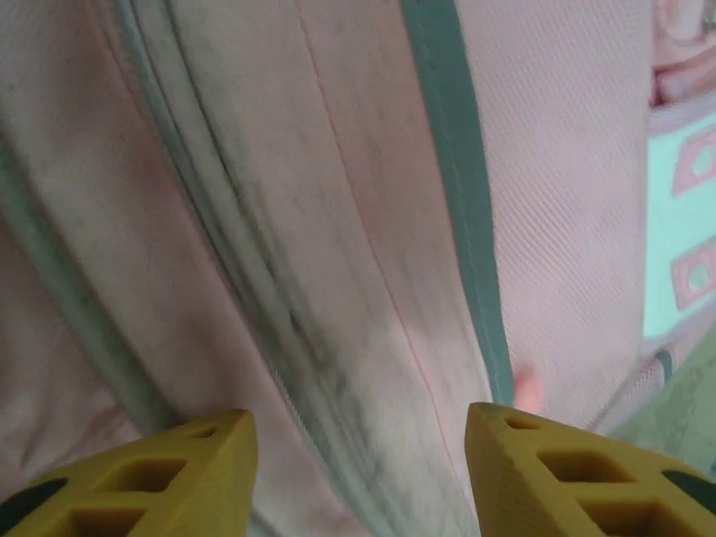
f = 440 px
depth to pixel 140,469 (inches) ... 2.8
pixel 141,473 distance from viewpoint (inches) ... 2.9
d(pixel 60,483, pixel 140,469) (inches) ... 0.4
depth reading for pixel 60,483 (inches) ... 2.5
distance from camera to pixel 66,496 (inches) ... 2.4
